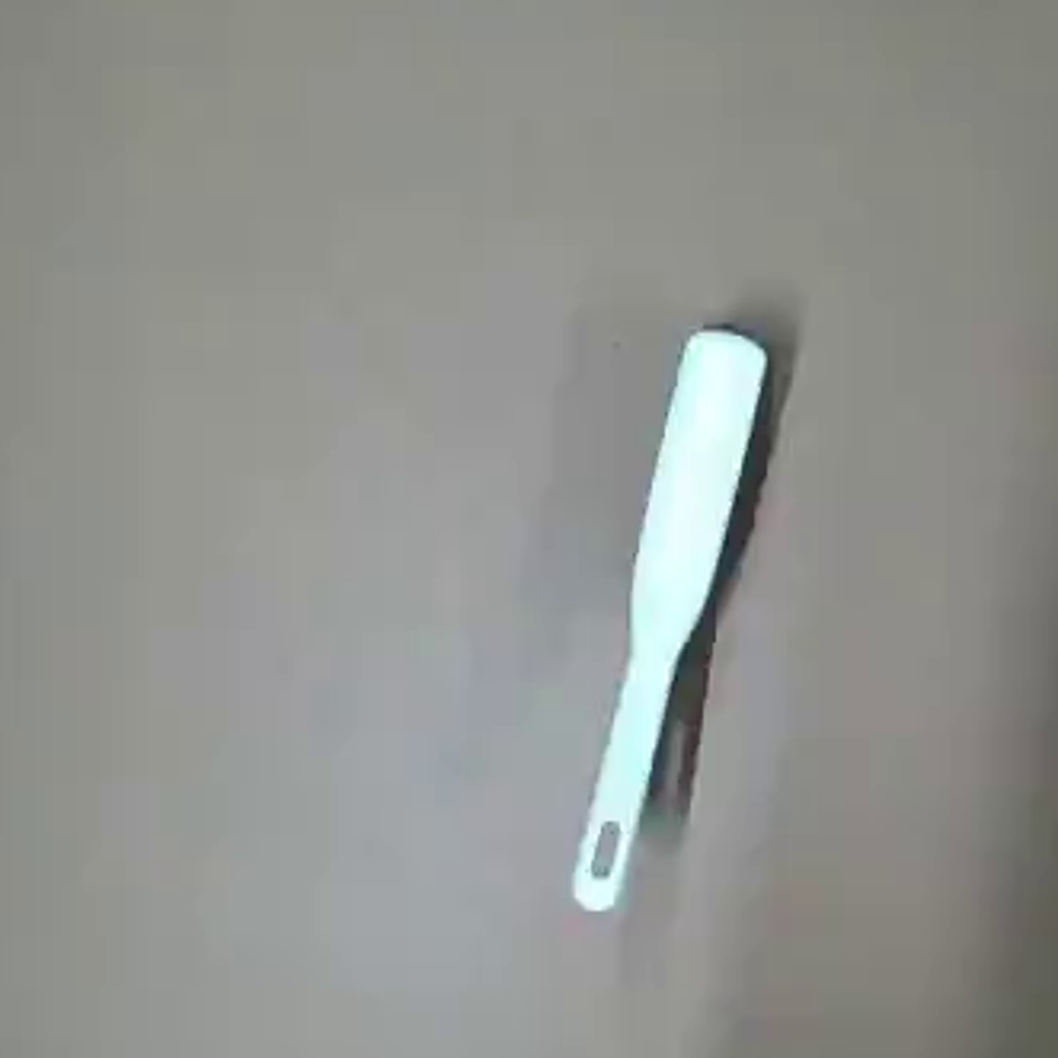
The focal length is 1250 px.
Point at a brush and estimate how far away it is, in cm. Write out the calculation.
Position in the image: (666, 608)
Edges: (588, 905), (731, 335)
Apparent span = √((731 - 588)² + (905 - 335)²) = 588 px
Physical span ≈ 27.2 cm
Distance = focal length · physical span / apparent span = 1250 · 27.2 / 588 = 57.8 cm
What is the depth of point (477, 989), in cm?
68.7
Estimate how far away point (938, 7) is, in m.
0.581
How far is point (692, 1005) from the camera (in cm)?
67.7
